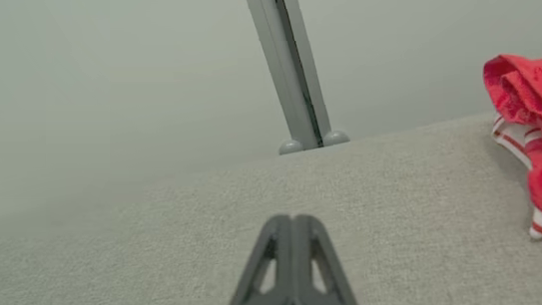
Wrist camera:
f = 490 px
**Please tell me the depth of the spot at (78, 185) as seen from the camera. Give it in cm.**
Looking through the camera, the spot at (78, 185) is about 88.8cm away.

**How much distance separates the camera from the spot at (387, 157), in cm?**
The depth of the spot at (387, 157) is 40.7cm.

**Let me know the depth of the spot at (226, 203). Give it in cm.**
The spot at (226, 203) has a depth from the camera of 41.2cm.

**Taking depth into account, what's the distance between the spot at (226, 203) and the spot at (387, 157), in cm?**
The distance separating the spot at (226, 203) and the spot at (387, 157) is roughly 14.1cm.

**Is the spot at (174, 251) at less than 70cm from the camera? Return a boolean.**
true

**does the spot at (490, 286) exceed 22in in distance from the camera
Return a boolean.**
false

